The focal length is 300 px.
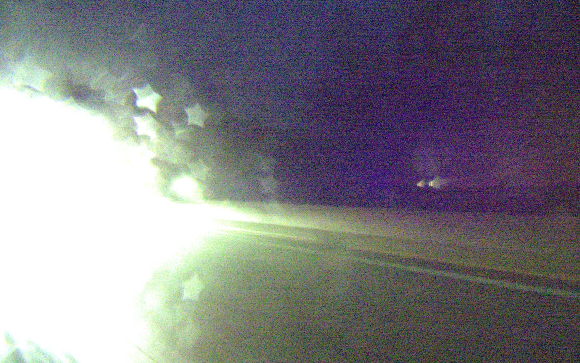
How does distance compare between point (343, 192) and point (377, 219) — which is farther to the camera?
point (343, 192)

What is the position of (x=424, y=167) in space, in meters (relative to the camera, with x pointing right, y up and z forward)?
(15.01, 1.34, 32.47)

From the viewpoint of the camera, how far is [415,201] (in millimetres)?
7274

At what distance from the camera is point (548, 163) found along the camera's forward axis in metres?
26.5

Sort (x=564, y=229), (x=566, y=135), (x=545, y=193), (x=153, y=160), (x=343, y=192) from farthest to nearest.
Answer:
(x=566, y=135)
(x=343, y=192)
(x=545, y=193)
(x=564, y=229)
(x=153, y=160)

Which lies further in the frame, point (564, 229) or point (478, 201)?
point (478, 201)

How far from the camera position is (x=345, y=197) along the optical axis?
8334 mm

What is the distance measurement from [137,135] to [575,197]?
26.8 ft

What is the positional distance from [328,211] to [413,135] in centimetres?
2913

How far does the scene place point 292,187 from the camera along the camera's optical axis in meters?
10.8

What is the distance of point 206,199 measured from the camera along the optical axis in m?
10.9

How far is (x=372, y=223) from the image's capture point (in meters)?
6.64

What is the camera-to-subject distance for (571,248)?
14.9 feet

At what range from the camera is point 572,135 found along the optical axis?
27335 millimetres

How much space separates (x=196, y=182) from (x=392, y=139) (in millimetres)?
25418

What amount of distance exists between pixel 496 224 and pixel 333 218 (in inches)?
127

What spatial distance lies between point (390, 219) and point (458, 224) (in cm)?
128

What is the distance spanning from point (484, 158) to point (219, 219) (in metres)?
33.6

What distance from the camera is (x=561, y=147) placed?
1091 inches

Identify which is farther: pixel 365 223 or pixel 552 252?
pixel 365 223

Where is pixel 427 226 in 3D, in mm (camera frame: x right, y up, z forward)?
(2784, -873, 5919)

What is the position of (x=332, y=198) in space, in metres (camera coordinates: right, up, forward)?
(1.31, -0.48, 8.33)

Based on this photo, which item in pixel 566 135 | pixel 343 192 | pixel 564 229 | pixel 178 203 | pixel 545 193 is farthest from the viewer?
pixel 566 135
